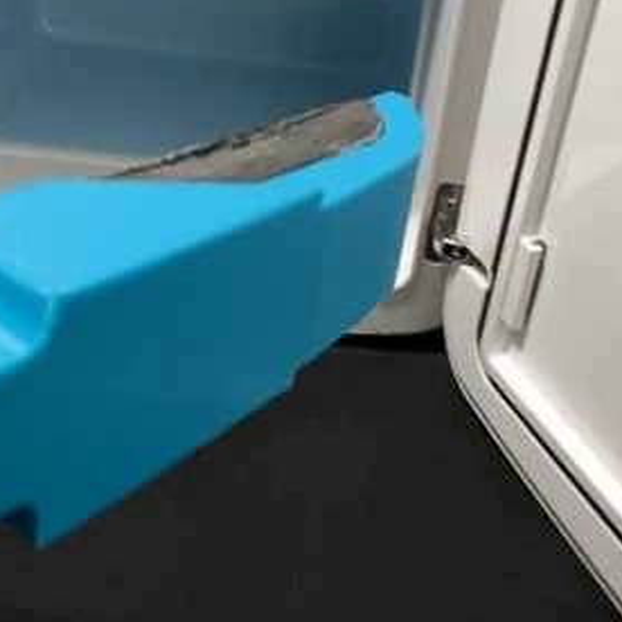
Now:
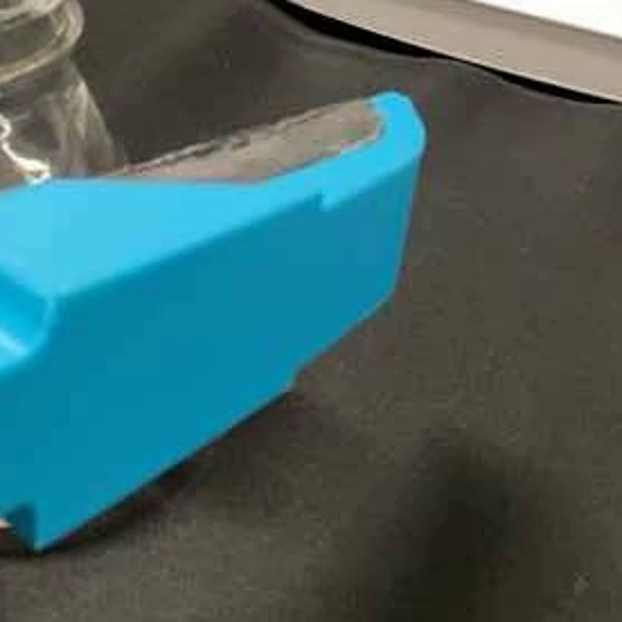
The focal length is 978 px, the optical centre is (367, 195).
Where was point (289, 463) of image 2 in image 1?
out of view
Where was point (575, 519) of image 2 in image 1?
out of view
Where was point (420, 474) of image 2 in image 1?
out of view
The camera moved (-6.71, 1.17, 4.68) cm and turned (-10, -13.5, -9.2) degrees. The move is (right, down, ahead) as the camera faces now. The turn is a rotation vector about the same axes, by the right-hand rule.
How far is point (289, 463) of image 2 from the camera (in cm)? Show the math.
Same point in image 1: out of view, so can't triangulate
Estimated depth ≈ 23.3 cm
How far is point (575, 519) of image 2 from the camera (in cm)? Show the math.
Same point in image 1: out of view, so can't triangulate
Estimated depth ≈ 23.0 cm
